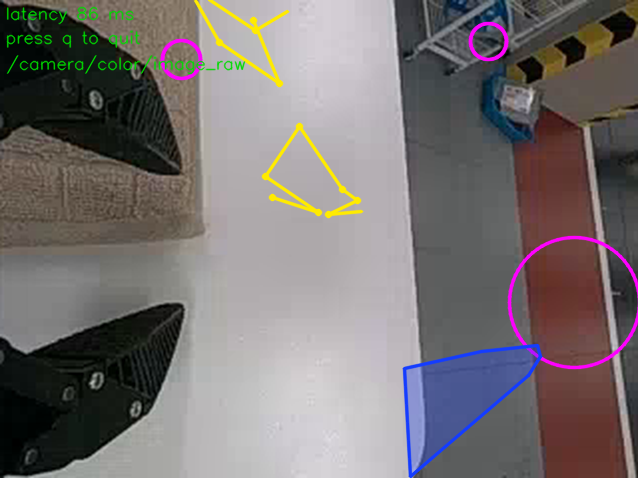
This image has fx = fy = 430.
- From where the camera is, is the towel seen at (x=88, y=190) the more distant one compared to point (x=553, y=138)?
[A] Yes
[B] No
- B
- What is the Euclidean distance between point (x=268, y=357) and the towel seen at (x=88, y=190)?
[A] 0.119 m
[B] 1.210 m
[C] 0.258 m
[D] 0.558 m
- A
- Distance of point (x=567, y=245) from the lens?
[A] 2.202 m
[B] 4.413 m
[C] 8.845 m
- A
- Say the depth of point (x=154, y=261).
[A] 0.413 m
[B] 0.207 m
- B
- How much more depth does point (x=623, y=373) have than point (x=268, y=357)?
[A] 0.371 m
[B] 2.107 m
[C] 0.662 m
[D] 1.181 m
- B
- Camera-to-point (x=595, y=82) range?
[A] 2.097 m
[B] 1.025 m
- A
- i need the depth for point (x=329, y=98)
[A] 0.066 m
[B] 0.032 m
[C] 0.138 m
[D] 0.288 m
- D
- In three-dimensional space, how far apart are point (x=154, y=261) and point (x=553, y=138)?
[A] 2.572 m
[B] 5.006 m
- A
